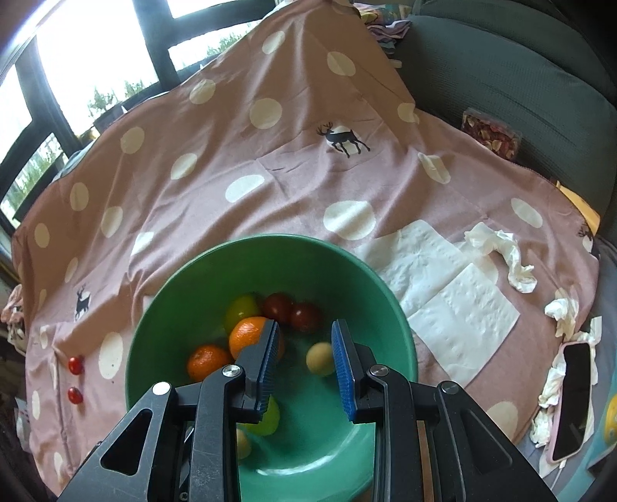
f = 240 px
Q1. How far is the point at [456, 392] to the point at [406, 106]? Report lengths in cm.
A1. 52.2 centimetres

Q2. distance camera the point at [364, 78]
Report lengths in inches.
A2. 14.3 inches

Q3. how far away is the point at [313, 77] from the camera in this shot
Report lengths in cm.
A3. 35.4 centimetres

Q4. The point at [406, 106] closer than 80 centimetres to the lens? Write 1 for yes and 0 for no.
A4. 1

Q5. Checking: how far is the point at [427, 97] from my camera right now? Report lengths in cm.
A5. 37.4 centimetres

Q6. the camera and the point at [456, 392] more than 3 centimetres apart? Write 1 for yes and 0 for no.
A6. 1

